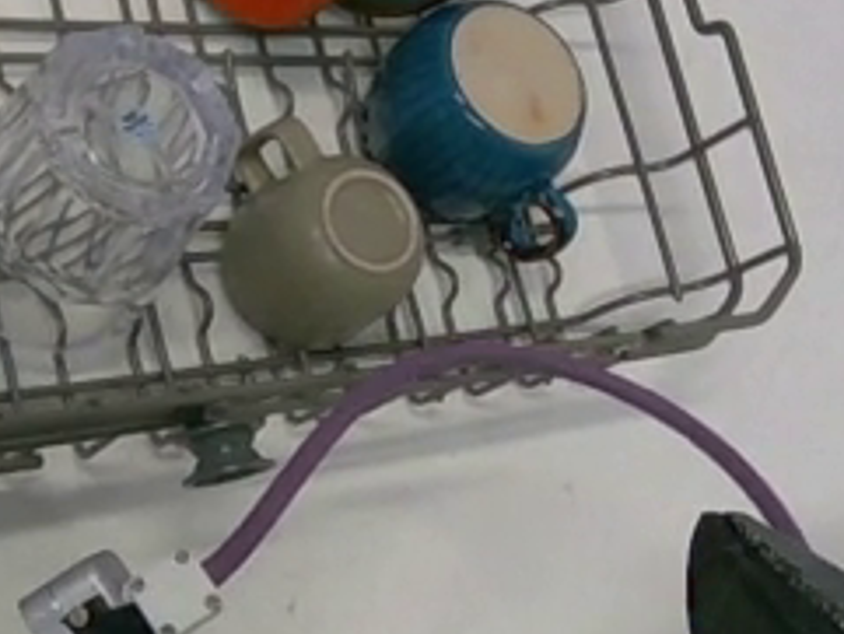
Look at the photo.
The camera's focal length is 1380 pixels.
If this image had been mistakenly mirrored left-to-right, on which side of the blue mug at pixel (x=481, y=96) would the beige cup appear, left or right?
[A] right [B] left
A
Would sliding the beige cup a little leftward in the image bring it nearer to the blue mug?
[A] no [B] yes
A
